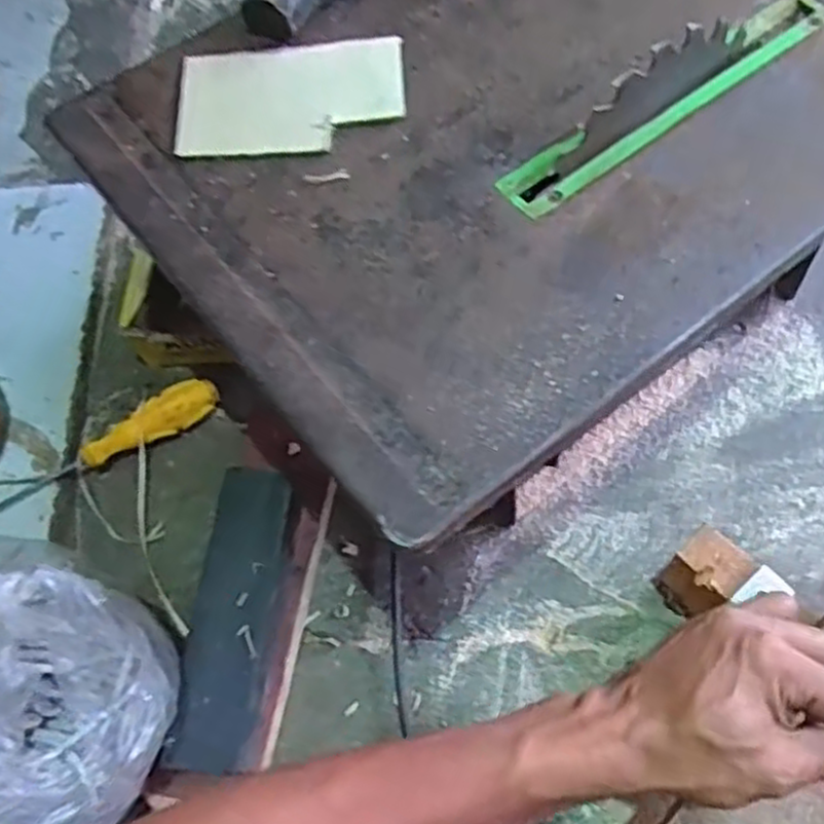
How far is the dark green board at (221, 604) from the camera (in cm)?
51.4
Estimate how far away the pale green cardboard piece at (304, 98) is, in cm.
42.8
